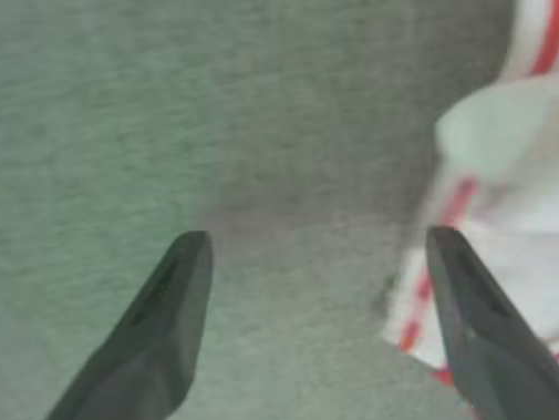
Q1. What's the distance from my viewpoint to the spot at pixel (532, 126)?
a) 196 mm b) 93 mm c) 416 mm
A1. b)

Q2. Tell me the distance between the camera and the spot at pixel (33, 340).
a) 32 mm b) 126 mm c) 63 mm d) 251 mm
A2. b)

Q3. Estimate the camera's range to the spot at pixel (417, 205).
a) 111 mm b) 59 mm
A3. a)

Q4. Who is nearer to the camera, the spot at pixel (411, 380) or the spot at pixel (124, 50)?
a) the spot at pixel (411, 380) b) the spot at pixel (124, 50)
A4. b)

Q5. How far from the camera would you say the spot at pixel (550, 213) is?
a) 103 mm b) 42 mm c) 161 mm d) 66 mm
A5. a)

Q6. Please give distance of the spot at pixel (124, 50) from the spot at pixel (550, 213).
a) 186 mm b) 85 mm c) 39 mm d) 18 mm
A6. b)

